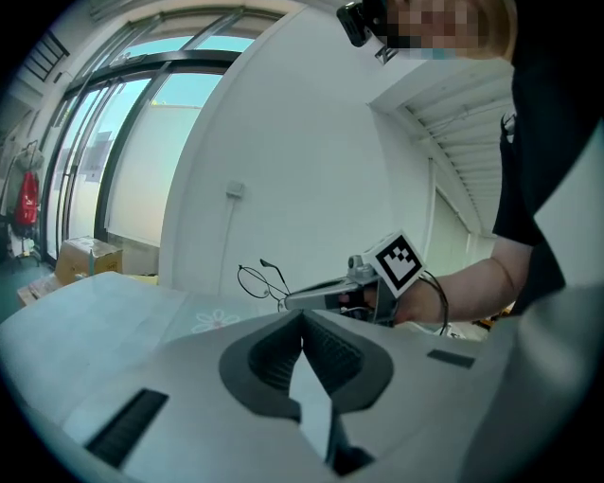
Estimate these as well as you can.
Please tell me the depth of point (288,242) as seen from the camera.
85.8 centimetres

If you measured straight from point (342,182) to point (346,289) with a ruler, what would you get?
91.7 centimetres

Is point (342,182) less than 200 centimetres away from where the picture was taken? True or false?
True

